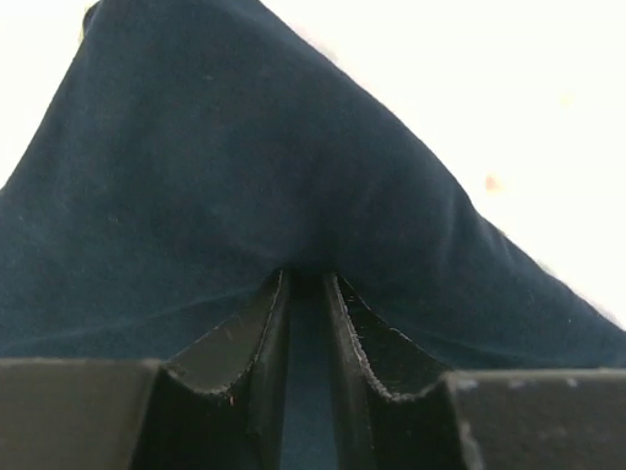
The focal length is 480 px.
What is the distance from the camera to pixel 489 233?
0.147 m

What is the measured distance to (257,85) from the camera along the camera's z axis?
0.472 feet

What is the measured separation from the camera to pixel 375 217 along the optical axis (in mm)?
142

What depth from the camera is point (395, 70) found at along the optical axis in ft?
0.445

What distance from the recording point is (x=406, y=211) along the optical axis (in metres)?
0.140

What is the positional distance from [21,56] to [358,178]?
0.105 m

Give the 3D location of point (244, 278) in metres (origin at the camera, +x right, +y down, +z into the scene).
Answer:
(-0.021, 0.013, 0.149)

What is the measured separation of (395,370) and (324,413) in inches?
3.51

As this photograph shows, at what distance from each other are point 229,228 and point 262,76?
47mm

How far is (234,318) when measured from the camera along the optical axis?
10.2cm

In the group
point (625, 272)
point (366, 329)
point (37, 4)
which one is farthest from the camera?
point (625, 272)

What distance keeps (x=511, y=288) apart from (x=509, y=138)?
0.045 m

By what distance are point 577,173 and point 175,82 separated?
12.5cm

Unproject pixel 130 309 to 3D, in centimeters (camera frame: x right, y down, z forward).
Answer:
(-5.9, 2.4, 15.5)

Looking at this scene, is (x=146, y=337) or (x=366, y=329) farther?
(x=146, y=337)

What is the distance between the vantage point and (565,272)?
15.4cm

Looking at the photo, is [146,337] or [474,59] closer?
[474,59]

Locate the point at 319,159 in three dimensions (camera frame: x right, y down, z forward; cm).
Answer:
(0.2, -2.2, 14.0)

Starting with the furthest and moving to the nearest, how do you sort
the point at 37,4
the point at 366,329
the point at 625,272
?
the point at 625,272 > the point at 37,4 > the point at 366,329

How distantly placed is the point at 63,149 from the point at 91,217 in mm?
22

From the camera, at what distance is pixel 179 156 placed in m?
0.147

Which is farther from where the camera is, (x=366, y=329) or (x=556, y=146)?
(x=556, y=146)

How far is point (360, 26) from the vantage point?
0.434 ft
